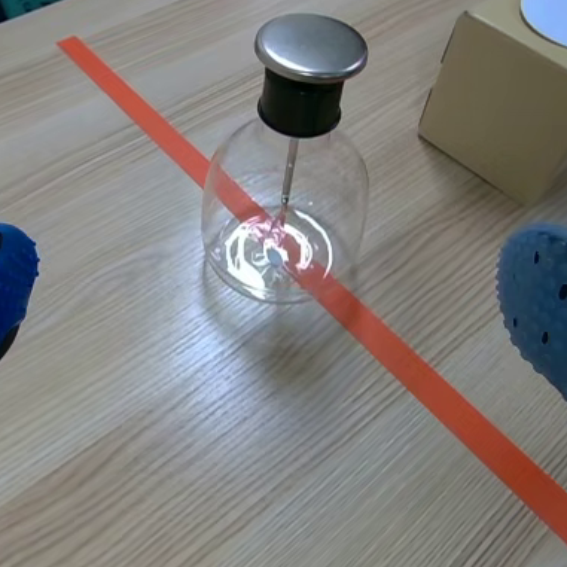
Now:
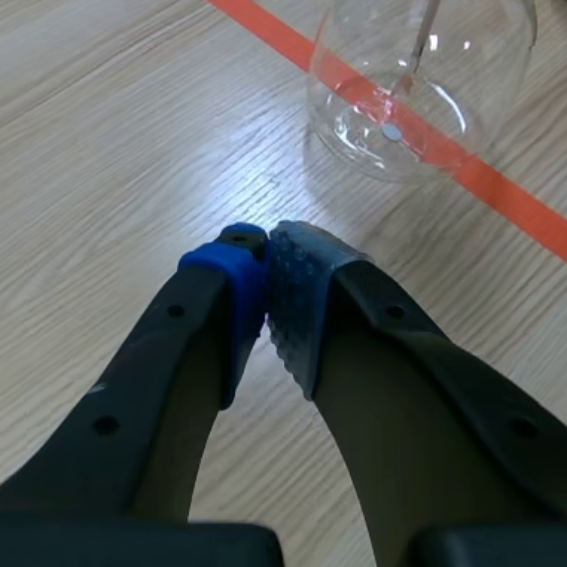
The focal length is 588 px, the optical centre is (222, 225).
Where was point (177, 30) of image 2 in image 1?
[115, 157]
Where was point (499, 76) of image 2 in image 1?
[338, 228]
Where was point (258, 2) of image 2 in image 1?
[187, 136]
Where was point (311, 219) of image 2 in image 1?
[197, 328]
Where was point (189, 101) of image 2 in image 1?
[114, 220]
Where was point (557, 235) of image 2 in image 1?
[394, 355]
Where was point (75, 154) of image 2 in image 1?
hidden
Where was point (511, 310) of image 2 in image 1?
[344, 417]
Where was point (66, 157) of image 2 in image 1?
hidden
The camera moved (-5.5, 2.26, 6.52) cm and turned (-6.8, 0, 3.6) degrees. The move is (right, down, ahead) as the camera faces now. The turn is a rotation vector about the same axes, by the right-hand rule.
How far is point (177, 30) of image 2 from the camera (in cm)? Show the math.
In image 1: (115, 157)
Lens distortion: small
Without the rotation = (115, 157) rotated by (6.8, 0, -3.6) degrees = (106, 92)
Parallax in x = 106 - 177 = -71 px
Pixels from centre = 106 - 222 = -116 px
Depth = (focal length * move right - pixels from centre * move ahead) / parallax = (588 * (-5.5) - (-116) * 6.52) / (-71) = (-3234 - (-756.32)) / (-71) = -2477.68 / (-71) = 34.9 cm
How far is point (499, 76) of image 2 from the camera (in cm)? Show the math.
In image 1: (338, 228)
Lens distortion: small
Without the rotation = (338, 228) rotated by (6.8, 0, -3.6) degrees = (337, 151)
Parallax in x = 337 - 499 = -162 px
Pixels from centre = 337 - 222 = 115 px
Depth = (focal length * move right - pixels from centre * move ahead) / parallax = (588 * (-5.5) - 115 * 6.52) / (-162) = (-3234 - 749.8) / (-162) = -3983.8 / (-162) = 24.6 cm
